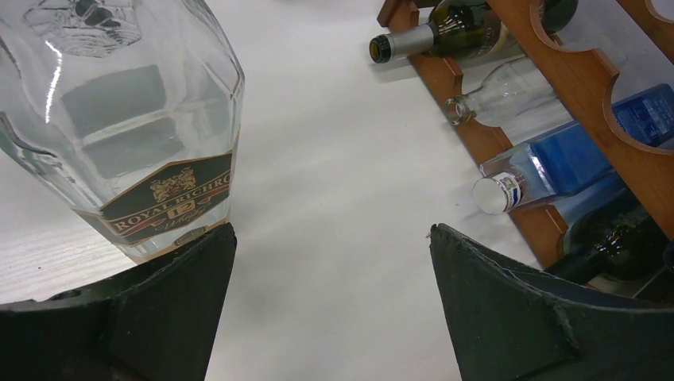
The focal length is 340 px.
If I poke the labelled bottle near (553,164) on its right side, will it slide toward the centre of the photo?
Yes
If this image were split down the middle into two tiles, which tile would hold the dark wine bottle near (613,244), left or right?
Right
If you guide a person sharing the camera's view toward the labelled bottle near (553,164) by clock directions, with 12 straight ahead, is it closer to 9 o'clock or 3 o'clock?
3 o'clock
